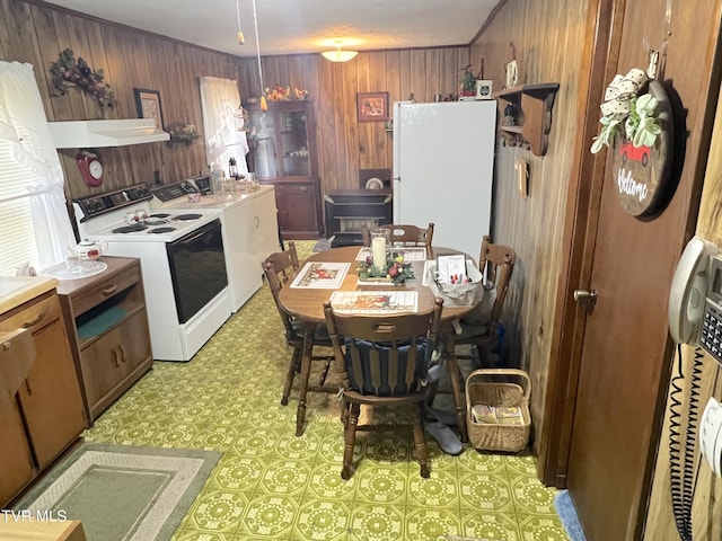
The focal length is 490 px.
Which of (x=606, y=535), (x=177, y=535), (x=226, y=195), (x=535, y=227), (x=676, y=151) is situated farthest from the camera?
(x=226, y=195)

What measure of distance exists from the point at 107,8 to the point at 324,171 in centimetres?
339

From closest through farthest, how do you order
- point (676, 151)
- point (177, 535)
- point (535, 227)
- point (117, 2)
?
point (676, 151) → point (177, 535) → point (535, 227) → point (117, 2)

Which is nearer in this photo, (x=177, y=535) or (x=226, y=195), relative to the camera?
(x=177, y=535)

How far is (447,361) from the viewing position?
2.42m

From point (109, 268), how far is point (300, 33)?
2794 millimetres

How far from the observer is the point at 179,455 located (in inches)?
93.9

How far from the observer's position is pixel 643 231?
1362 mm

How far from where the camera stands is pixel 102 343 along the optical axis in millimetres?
2748

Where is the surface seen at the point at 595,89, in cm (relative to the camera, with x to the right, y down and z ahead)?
(79, -61, 164)

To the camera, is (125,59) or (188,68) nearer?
(125,59)

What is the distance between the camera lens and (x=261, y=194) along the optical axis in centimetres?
476

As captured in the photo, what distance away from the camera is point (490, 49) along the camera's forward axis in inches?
164

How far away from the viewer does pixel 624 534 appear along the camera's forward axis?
4.80ft

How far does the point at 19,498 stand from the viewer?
2139 mm

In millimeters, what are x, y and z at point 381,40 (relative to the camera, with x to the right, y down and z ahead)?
(216, -2384, 5023)

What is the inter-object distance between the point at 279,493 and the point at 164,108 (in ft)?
11.7

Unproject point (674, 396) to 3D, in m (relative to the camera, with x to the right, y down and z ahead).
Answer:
(0.72, 0.29, 1.12)

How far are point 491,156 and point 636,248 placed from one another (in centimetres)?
243

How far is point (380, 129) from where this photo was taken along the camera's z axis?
610 centimetres

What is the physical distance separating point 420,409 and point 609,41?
1.64 m

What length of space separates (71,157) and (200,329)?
4.64ft

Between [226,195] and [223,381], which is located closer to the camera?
[223,381]
